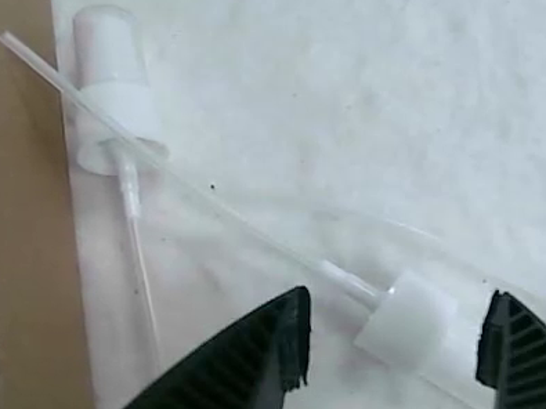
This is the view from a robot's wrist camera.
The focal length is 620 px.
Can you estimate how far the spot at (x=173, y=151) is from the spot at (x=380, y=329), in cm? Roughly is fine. Straight line: 8 centimetres.
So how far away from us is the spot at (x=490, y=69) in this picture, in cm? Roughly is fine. 18 centimetres.
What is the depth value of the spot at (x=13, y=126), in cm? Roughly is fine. Somewhere near 16 centimetres.
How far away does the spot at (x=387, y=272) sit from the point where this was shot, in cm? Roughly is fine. Around 17 centimetres.
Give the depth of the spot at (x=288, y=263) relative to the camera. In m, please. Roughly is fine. The depth is 0.18 metres.
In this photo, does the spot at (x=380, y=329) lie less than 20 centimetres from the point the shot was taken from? yep
